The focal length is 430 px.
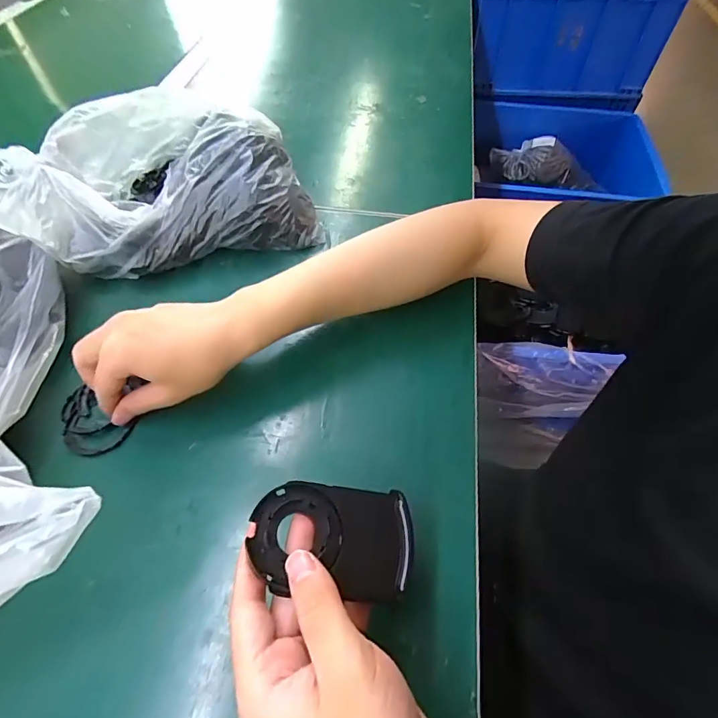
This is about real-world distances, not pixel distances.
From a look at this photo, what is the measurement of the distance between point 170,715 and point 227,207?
1.227 ft

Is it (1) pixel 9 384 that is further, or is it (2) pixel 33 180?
(2) pixel 33 180

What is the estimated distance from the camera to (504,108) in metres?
1.137

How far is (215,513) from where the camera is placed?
319mm

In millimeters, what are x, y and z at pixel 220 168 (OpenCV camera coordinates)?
(-136, -189, 410)

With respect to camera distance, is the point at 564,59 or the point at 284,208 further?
the point at 564,59

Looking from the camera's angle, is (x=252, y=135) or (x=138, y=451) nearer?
(x=138, y=451)

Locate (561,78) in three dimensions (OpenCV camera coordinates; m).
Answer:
(0.590, -0.822, 1.138)

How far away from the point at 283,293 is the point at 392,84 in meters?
0.504

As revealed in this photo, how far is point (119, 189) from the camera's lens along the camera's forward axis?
483mm

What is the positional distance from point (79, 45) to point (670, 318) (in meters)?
1.278

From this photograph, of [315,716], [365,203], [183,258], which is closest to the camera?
[315,716]

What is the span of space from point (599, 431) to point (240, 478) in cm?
28.8

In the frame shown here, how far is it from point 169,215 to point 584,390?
704 millimetres

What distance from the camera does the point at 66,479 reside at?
1.076 feet

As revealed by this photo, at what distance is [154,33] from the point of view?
3.034 feet

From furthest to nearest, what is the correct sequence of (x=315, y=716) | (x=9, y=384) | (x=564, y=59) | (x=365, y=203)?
(x=564, y=59) → (x=365, y=203) → (x=9, y=384) → (x=315, y=716)

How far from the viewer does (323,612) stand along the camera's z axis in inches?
8.06

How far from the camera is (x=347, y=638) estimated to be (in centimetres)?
19.6

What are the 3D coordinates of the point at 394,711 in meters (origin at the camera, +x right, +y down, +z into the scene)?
(0.015, 0.138, 0.182)

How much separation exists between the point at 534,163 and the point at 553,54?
0.301 metres

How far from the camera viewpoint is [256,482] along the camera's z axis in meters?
0.327

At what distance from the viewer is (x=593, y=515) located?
332 millimetres
